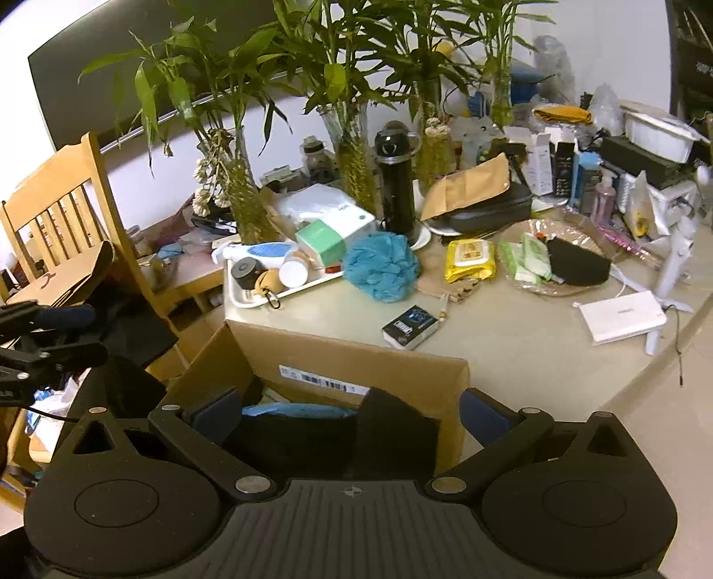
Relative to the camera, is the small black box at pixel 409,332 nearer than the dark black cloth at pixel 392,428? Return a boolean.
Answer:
False
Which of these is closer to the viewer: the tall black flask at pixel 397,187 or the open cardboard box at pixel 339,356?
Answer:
The open cardboard box.
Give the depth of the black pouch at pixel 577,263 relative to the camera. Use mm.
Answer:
481 mm.
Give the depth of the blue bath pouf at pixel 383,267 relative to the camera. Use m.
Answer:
0.532 m.
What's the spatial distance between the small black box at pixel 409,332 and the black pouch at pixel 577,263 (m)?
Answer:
0.328 m.
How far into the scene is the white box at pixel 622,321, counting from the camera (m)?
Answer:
0.403 m.
